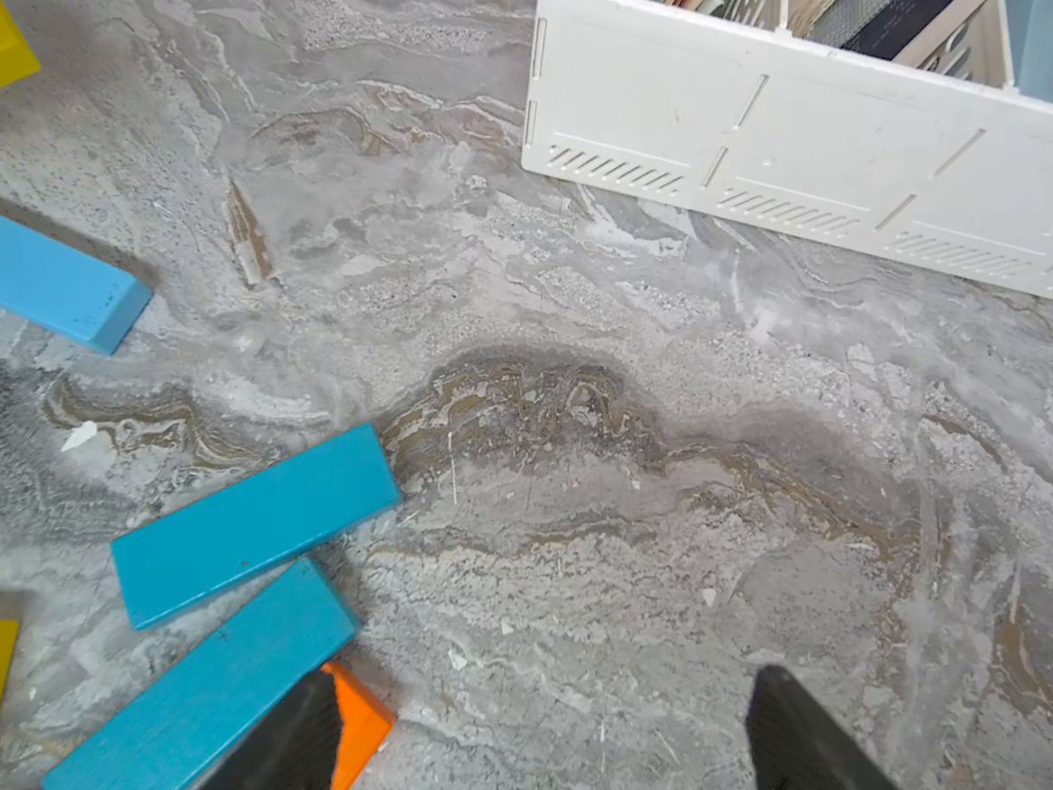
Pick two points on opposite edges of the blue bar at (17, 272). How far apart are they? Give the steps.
True size ≈ 3.0 cm
Endpoints: (2, 307), (36, 232)
Size in the image = √((36 - 2)² + (307 - 232)²) = 82 px
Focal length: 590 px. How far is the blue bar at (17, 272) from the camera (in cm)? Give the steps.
Distance = focal length × true size / size in the image = 590 × 3.0 / 82 = 21.6 cm
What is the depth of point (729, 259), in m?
0.278
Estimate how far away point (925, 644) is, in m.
0.228
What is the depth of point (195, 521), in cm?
20.3
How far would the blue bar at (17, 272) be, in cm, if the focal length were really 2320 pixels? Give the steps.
Distance = focal length × true size / size in the image = 2320 × 3.0 / 82 = 84.9 cm
